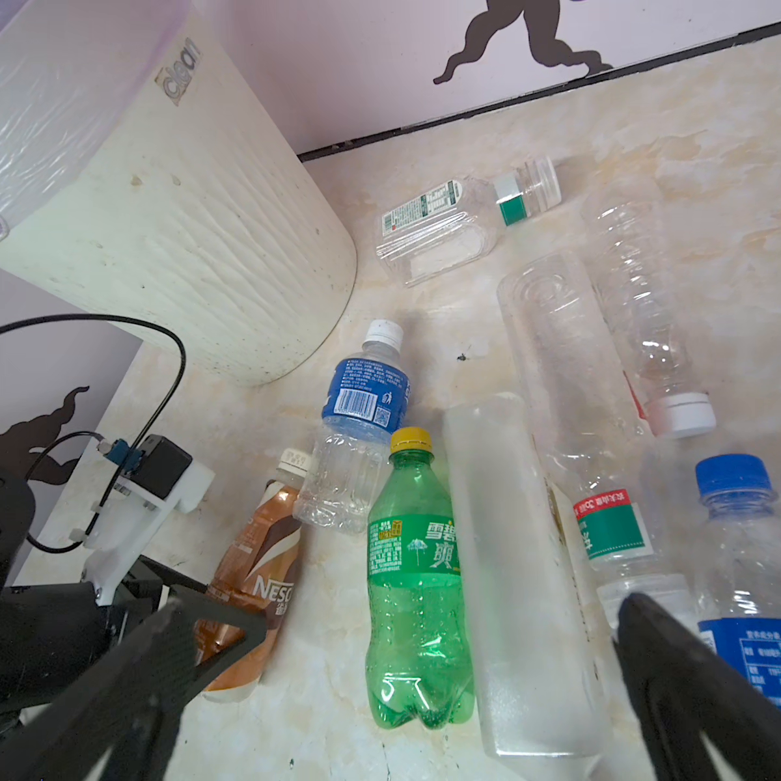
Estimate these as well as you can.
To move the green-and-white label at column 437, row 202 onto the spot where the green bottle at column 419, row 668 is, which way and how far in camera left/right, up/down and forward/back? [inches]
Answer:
left: 0.8, then down: 11.2, then back: 5.8
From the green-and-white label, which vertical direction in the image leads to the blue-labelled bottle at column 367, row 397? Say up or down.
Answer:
down
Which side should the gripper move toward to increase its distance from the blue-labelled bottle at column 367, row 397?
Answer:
right
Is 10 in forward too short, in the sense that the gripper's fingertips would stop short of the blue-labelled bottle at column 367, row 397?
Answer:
no
